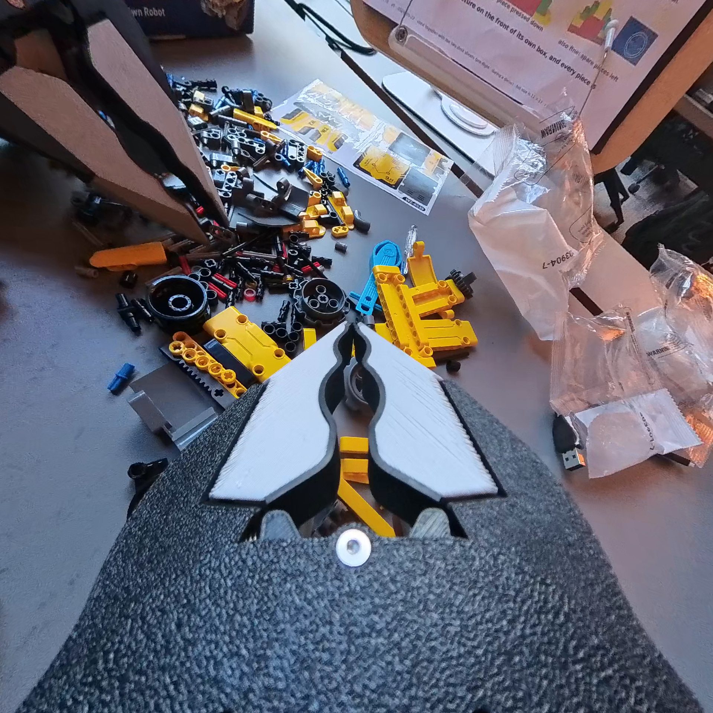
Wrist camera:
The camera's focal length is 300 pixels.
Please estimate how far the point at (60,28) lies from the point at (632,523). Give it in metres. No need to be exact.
0.44 m

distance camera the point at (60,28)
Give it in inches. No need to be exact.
5 in

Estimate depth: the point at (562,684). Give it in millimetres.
38 mm

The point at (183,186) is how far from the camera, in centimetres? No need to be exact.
22 cm

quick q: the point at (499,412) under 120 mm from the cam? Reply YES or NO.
NO

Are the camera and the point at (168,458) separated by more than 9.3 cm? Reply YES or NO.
YES

